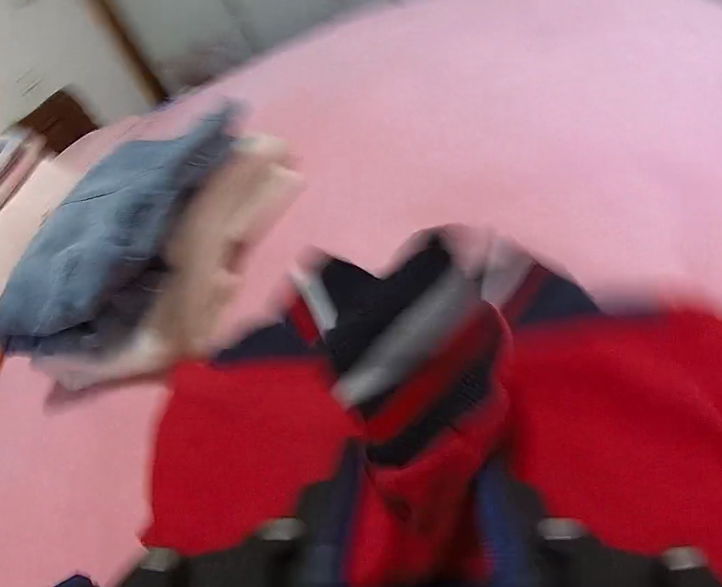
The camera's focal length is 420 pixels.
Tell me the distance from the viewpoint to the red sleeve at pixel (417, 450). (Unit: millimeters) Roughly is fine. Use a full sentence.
Seen from the camera, the red sleeve at pixel (417, 450) lies at a depth of 103 millimetres.
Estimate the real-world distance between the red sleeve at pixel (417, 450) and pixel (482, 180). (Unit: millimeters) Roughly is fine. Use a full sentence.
In the real scene, the red sleeve at pixel (417, 450) and pixel (482, 180) are separated by 227 millimetres, point to point.
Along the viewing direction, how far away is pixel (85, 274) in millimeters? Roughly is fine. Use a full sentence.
Looking through the camera, pixel (85, 274) is about 265 millimetres away.
